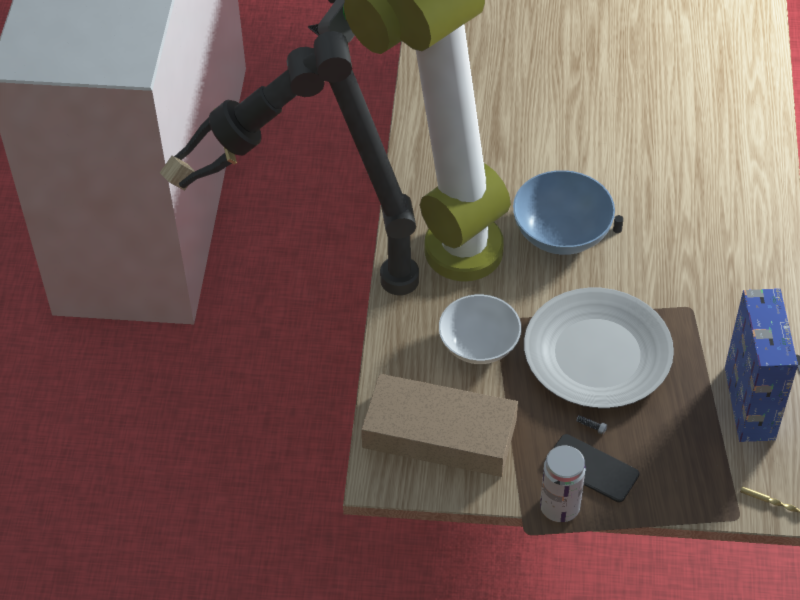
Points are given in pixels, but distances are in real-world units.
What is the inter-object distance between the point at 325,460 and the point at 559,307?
78.3cm

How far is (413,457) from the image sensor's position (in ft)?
9.084

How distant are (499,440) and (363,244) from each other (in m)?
1.215

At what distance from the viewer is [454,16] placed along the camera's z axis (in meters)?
2.615

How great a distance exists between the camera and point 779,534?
2.679 m

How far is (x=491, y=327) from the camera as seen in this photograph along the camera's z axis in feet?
9.604

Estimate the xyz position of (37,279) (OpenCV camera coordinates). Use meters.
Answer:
(-0.813, -0.046, 3.813)

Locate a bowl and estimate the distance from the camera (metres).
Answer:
(479, 328), 2.928 metres

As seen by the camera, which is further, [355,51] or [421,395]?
[355,51]

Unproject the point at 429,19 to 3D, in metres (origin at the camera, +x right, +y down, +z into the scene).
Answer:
(0.045, -0.426, 2.585)

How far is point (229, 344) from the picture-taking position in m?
3.696

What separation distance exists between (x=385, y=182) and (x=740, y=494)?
76.0 centimetres

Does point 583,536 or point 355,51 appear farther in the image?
point 355,51

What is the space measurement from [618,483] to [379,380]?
1.388ft

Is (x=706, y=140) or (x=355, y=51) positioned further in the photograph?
(x=355, y=51)

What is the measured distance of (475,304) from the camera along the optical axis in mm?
2925

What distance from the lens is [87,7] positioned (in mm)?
3292

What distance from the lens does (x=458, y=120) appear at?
2.761 meters
